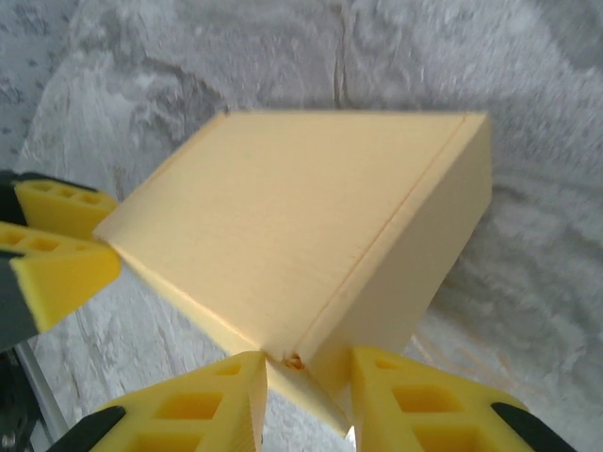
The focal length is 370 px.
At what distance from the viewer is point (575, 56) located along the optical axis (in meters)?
0.149

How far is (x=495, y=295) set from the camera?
14.8 cm

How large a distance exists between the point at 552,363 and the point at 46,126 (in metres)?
0.620

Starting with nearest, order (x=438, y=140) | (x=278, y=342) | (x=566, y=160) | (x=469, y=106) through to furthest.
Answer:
(x=278, y=342) → (x=438, y=140) → (x=566, y=160) → (x=469, y=106)

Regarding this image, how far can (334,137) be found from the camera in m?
0.144

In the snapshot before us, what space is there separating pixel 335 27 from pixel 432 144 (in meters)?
0.150

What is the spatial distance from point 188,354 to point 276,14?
24.9 cm

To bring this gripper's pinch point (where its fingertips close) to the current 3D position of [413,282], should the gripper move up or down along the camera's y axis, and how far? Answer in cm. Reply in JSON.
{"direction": "up", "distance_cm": 1.8}

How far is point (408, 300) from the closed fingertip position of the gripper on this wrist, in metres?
0.042

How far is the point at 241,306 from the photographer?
0.104 m

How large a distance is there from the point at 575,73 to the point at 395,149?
0.090 meters

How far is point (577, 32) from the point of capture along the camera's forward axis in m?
0.151

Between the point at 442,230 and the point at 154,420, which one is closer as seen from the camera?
the point at 154,420

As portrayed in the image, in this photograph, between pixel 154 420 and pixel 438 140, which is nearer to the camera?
pixel 154 420

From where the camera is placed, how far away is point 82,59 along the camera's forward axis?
48.4 centimetres

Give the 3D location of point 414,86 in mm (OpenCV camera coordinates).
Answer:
(58, -73, 190)

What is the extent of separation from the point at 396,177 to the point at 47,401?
40.2 cm

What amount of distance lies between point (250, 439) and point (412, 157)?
0.299 ft

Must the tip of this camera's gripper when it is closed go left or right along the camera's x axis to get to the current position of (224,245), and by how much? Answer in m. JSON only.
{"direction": "left", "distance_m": 0.028}

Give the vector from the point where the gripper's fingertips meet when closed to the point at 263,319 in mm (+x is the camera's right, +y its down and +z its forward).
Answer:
(-12, -11, 4)

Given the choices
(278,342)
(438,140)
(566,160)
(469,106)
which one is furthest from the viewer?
(469,106)

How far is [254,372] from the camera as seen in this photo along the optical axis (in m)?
0.079

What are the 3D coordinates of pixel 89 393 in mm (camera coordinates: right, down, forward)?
(-180, 141, 308)

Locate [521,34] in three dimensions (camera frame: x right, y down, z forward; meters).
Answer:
(0.098, -0.086, 0.163)

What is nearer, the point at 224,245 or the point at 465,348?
the point at 224,245

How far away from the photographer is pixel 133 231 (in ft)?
0.537

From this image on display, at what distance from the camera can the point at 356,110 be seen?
20.8 centimetres
